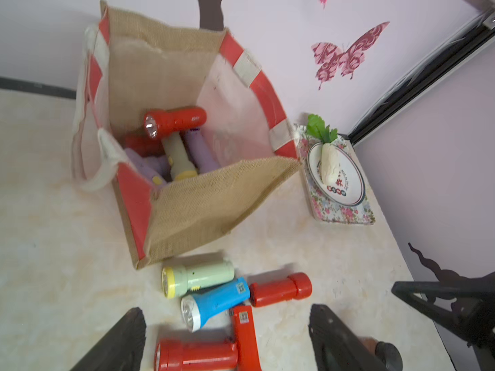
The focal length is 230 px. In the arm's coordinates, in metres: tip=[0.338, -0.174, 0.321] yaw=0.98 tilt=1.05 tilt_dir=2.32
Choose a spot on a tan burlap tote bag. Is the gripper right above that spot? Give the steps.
Tan burlap tote bag: pixel (214, 207)
Where the gripper would land: (150, 333)
Error right in the picture ≈ 0.040 m
Error up in the picture ≈ 0.127 m
Picture right, in the arm's axes = (cos(yaw), sin(yaw)) = (cos(0.98), sin(0.98)) = (0.557, 0.830)
Picture up, in the arm's axes = (-sin(yaw), cos(yaw)) = (-0.830, 0.557)
Move = error right × picture right + error up × picture up = 0.040 × (0.557, 0.830) + 0.127 × (-0.830, 0.557) = (-0.083, 0.104) m
Target = tip + move = (0.338, -0.174) + (-0.083, 0.104) = (0.255, -0.070) m
Length of the move = √((-0.083)² + 0.104²) = 0.133 m
Lined up (within 0.02 m)? 0.133 ≥ 0.02, so no
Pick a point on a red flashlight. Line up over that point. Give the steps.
Red flashlight: pixel (175, 120)
Where the gripper would land: (150, 333)
Error right in the picture ≈ -0.018 m, ignoring height (the point only appears right of the landing spot because of the viewpoint)
Error up in the picture ≈ 0.301 m
Picture right, in the arm's axes = (cos(yaw), sin(yaw)) = (cos(0.98), sin(0.98)) = (0.557, 0.830)
Picture up, in the arm's axes = (-sin(yaw), cos(yaw)) = (-0.830, 0.557)
Move = error right × picture right + error up × picture up = -0.018 × (0.557, 0.830) + 0.301 × (-0.830, 0.557) = (-0.260, 0.153) m
Target = tip + move = (0.338, -0.174) + (-0.260, 0.153) = (0.078, -0.021) m
Length of the move = √((-0.260)² + 0.153²) = 0.302 m
Already lined up (within 0.02 m)? 0.302 ≥ 0.02, so no
